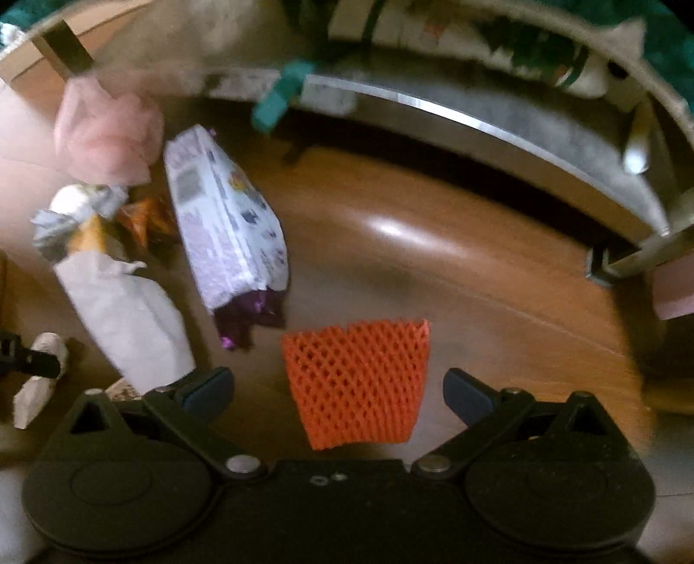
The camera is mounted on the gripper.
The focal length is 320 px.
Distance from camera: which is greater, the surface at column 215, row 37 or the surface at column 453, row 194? surface at column 453, row 194
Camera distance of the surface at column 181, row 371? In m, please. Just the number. 0.198
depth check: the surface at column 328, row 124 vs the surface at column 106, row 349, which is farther surface at column 328, row 124
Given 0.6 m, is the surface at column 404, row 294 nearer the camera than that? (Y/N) Y.
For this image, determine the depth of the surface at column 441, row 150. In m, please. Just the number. 0.272
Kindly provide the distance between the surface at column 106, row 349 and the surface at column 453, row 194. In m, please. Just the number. 0.308
